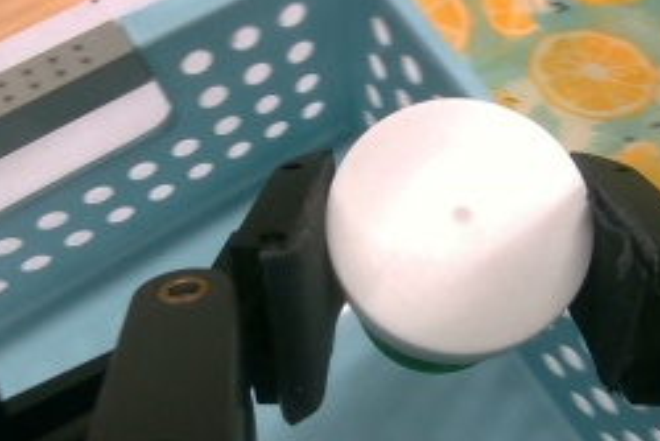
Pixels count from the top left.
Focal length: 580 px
<question>how far away is the white round-capped bottle @ [458, 246] from the blue perforated basket @ [249, 83]
1: 6.3 cm
2: 11.9 cm
3: 22.3 cm</question>
<answer>2</answer>
<question>8 cm of clearance, enough for the white round-capped bottle?
1: Yes
2: No</question>
<answer>1</answer>
<question>Which one is more in the foreground, the white round-capped bottle or the blue perforated basket?
1: the white round-capped bottle
2: the blue perforated basket</question>
<answer>1</answer>
